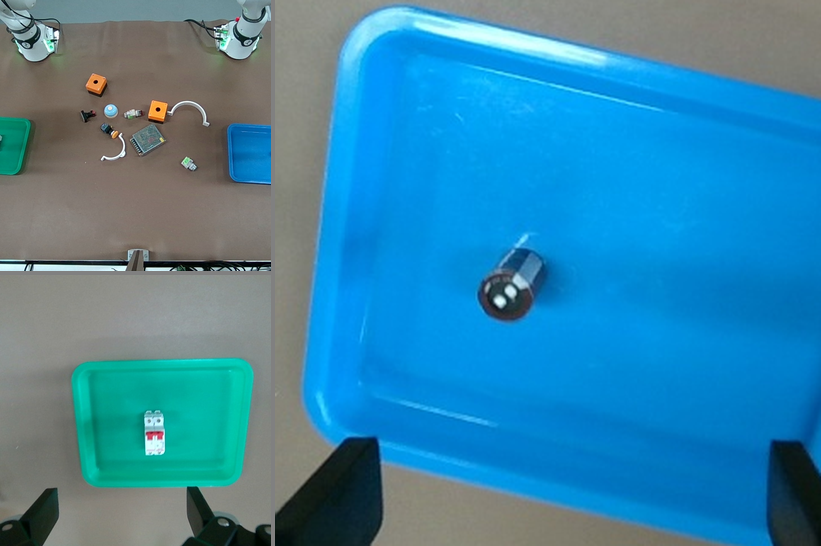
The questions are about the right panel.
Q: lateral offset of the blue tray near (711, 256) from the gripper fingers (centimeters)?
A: right 6.6
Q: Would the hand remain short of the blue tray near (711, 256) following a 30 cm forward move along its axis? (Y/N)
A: N
